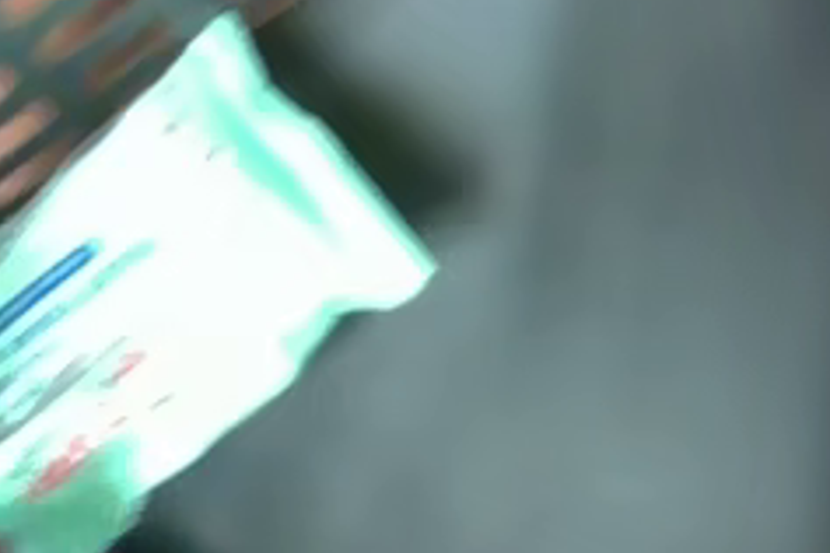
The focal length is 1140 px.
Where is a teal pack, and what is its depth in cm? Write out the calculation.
Location: (131, 316)
Opposite edges: (25, 211), (215, 435)
Size in the image = sqrt((215 - 25)^2 + (435 - 211)^2) = 294 px
True size: about 6.6 cm
Distance from the camera = focal length * true size / size in the image = 1140 * 6.6 / 294 = 25.6 cm
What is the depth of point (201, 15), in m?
0.272
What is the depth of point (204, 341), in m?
0.259
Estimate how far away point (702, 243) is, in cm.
31.8
